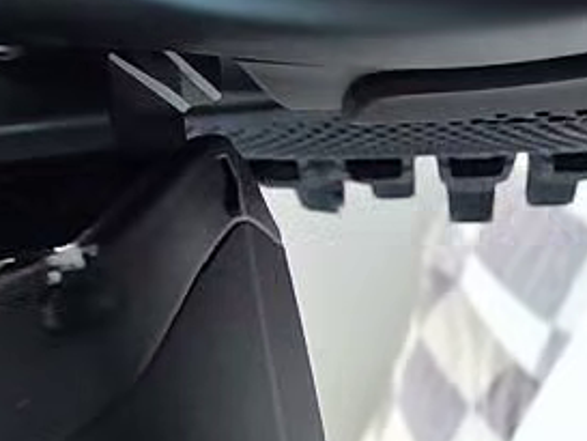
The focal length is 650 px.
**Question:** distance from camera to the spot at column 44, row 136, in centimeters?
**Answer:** 6.4 centimeters

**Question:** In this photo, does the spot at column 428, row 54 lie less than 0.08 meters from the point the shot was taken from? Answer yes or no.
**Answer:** yes

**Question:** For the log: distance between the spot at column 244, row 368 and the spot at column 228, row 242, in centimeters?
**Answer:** 1.4 centimeters

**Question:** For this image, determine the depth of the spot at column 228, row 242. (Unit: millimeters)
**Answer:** 70 millimeters

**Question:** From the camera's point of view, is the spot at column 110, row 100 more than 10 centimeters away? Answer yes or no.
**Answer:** no

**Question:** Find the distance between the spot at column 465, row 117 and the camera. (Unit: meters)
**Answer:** 0.085 meters

